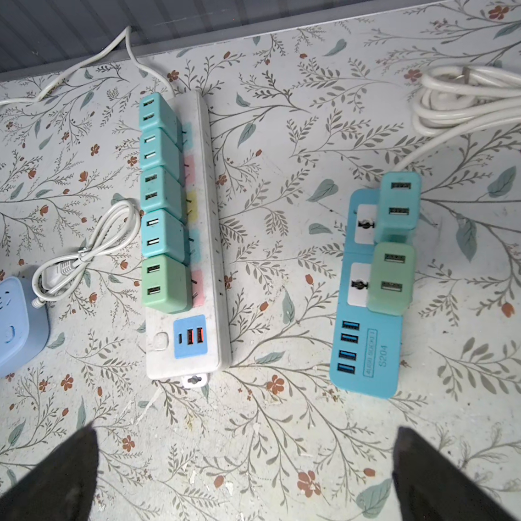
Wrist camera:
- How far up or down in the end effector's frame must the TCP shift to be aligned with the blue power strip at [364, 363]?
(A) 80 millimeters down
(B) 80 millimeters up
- (A)
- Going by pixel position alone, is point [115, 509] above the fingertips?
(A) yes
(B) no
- (B)
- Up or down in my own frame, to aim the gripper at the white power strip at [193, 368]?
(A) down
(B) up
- (A)
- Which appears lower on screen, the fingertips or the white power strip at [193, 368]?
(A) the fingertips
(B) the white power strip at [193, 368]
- (A)
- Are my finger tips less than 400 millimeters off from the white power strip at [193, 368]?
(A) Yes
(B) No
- (A)
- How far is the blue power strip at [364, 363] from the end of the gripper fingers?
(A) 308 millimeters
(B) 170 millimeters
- (B)
